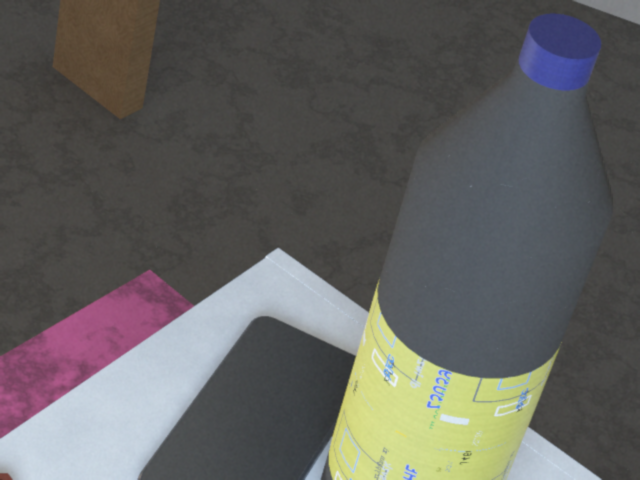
Question: Between the bottle near (481, 274) and pixel (64, 30), how far is it? A rough figure will do. Write numbers in words.
Answer: two hundred thirty-nine centimetres

Question: Determine whether the bottle near (481, 274) is positioned at a distance of less than 100 centimetres from the camera. Write 1 for yes and 0 for no.
Answer: 1

Question: Estimate the distance that separates pixel (193, 470) and pixel (221, 313). A rough figure will do. Write numbers in words.
Answer: twelve centimetres

Question: I want to know how far pixel (473, 85) is from the camera. A rough figure will do. Write numbers in words.
Answer: three hundred thirty-five centimetres

Question: When you look at this photo, can you tell me which of the two, pixel (193, 470) or pixel (64, 30), is positioned farther away from the camera that took it?
Answer: pixel (64, 30)

Question: How far does pixel (221, 313) lie from the point of view of this shot? A rough figure will do. Write numbers in words.
Answer: one hundred three centimetres

